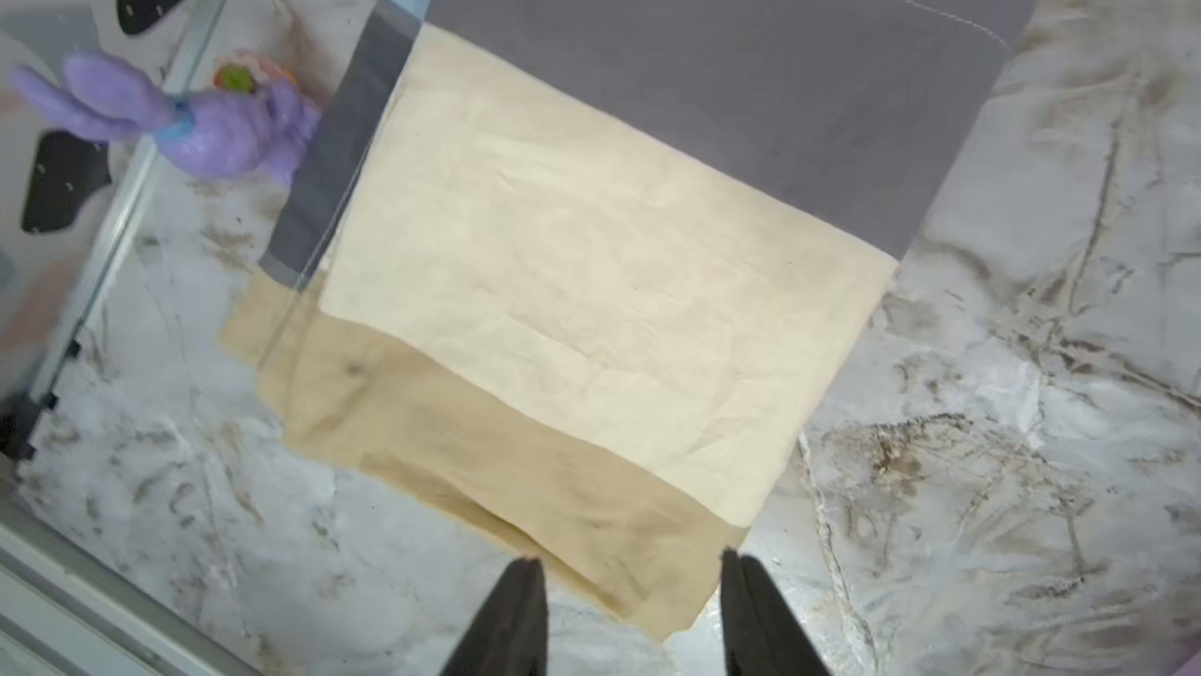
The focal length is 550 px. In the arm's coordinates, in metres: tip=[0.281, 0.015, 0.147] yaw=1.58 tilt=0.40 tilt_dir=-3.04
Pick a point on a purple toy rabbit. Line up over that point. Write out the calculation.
Purple toy rabbit: at (202, 121)
Spot straight below the gripper: (650, 374)
Gap right in the picture: about -0.153 m
Gap up in the picture: about 0.091 m
Picture right, in the arm's axes = (cos(yaw), sin(yaw)) = (cos(1.58), sin(1.58)) = (-0.009, 1.000)
Picture up, in the arm's axes = (-sin(yaw), cos(yaw)) = (-1.000, -0.009)
Move = gap right * picture right + gap up * picture up = -0.153 * (-0.009, 1.000) + 0.091 * (-1.000, -0.009) = (-0.090, -0.154) m
Target = tip + move = (0.281, 0.015) + (-0.090, -0.154) = (0.191, -0.139) m
Length of the move = sqrt((-0.090)^2 + (-0.154)^2) = 0.178 m
Already lined up (within 0.02 m)? 0.178 >= 0.02, so no
